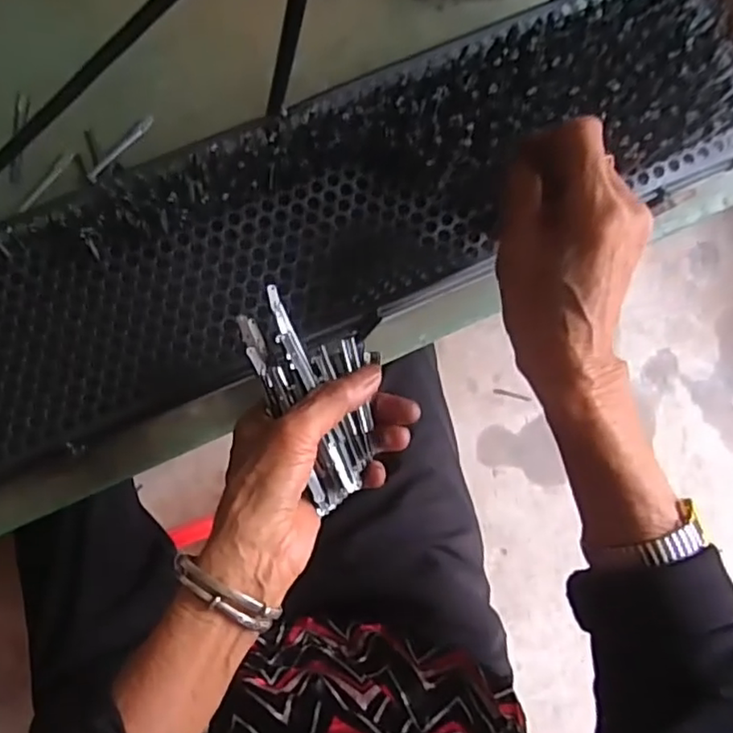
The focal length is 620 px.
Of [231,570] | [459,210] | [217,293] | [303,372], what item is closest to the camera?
[231,570]

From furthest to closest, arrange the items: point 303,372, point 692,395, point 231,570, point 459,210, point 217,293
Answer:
point 692,395 > point 459,210 > point 217,293 > point 303,372 > point 231,570

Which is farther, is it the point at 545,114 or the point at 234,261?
the point at 545,114

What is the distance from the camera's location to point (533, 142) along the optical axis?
36.7 cm

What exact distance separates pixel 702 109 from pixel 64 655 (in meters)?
0.59

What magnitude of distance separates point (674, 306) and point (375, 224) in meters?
1.02

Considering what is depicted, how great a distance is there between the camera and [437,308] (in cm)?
49.1

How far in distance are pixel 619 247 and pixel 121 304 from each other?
0.28 m

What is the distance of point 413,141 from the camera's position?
1.396 feet

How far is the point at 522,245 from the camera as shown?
1.229 feet

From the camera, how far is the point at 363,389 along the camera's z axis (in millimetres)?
337

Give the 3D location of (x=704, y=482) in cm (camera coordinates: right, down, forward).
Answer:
(60.9, 23.2, 126.7)

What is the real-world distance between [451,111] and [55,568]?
438 millimetres

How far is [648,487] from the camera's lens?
0.37 meters

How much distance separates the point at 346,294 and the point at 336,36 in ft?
0.79

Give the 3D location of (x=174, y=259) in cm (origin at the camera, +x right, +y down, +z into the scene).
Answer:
(-12.4, -6.6, 39.5)

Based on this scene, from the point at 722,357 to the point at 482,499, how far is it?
0.52 meters

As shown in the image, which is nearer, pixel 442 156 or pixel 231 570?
pixel 231 570

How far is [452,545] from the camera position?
0.53 m

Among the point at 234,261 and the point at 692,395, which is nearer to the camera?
the point at 234,261

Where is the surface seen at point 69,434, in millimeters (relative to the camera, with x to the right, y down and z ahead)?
(-185, 42, 357)

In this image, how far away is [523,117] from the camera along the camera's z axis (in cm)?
44.8

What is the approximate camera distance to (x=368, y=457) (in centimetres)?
35.1
